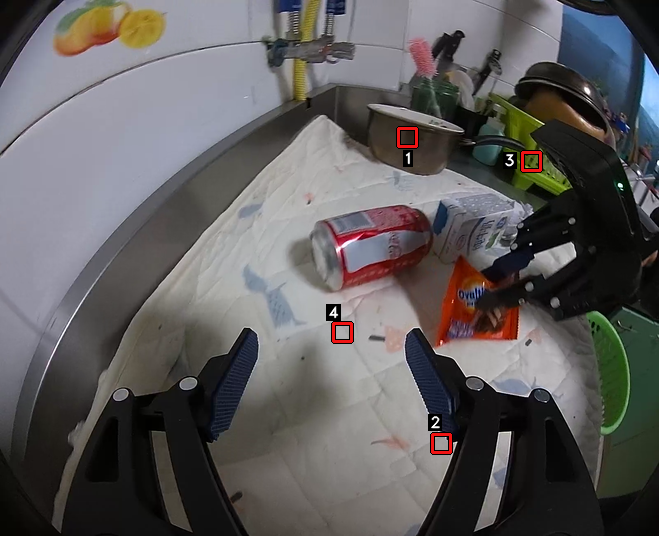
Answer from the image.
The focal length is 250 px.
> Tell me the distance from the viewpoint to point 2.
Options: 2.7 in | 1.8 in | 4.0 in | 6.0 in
6.0 in
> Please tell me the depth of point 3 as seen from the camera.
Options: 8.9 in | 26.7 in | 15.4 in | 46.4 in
15.4 in
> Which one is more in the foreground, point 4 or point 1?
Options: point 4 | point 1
point 4
